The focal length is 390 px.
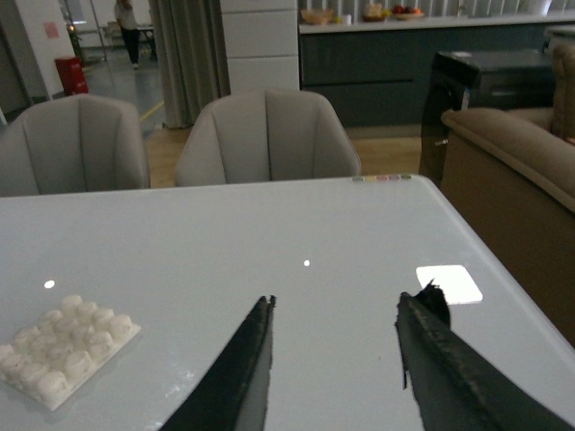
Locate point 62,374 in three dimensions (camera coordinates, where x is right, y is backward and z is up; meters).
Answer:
(-0.245, -0.412, -0.173)

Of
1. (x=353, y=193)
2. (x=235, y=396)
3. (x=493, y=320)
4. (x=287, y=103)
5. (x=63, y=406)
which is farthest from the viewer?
(x=287, y=103)

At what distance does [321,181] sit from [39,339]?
2.063 ft

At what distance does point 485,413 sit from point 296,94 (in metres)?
1.04

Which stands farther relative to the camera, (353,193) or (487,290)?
(353,193)

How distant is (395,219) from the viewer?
2.459 feet

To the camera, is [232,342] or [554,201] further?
[554,201]

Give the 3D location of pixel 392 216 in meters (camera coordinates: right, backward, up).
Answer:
(0.207, -0.761, -0.002)

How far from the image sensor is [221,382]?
6.9 cm

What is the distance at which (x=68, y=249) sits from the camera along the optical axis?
698 millimetres

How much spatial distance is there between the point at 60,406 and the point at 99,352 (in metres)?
0.06

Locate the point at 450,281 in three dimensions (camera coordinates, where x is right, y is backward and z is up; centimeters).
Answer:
(24.7, -58.4, -10.0)

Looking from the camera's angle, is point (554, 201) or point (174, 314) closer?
point (174, 314)

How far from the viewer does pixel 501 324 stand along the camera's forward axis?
50.3 cm

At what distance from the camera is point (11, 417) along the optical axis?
15.89 inches

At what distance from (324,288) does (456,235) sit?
0.932 feet

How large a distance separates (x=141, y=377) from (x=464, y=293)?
448 mm

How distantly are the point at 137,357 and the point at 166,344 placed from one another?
3.6cm

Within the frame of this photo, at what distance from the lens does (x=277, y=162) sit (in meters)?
1.05

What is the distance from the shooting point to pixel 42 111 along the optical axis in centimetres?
102.8

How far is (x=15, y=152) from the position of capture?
40.34 inches

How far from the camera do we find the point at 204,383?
2.71 inches

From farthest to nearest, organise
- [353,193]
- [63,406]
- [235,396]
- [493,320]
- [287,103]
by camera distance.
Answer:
[287,103] → [353,193] → [493,320] → [63,406] → [235,396]
